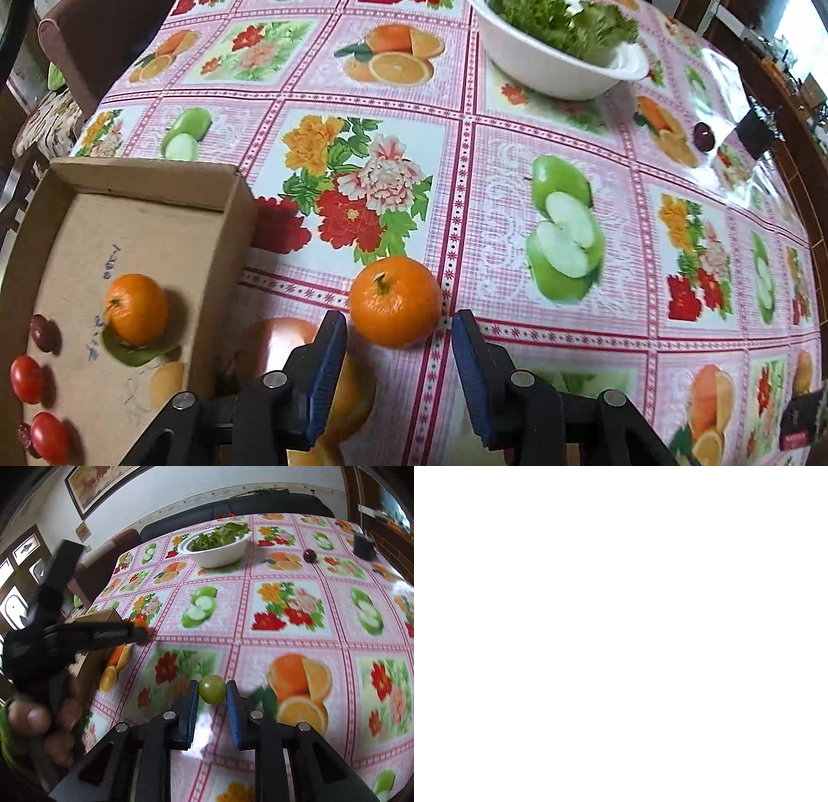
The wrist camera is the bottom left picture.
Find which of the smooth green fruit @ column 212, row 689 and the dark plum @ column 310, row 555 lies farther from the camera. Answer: the dark plum
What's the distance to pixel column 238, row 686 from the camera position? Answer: 0.142 meters
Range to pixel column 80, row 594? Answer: 0.977 meters
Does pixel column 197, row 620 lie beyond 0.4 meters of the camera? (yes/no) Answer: no
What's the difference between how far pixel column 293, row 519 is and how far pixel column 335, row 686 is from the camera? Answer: 0.184 meters
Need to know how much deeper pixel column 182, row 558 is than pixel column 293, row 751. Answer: 0.298 meters
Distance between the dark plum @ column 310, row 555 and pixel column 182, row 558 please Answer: 0.294 meters
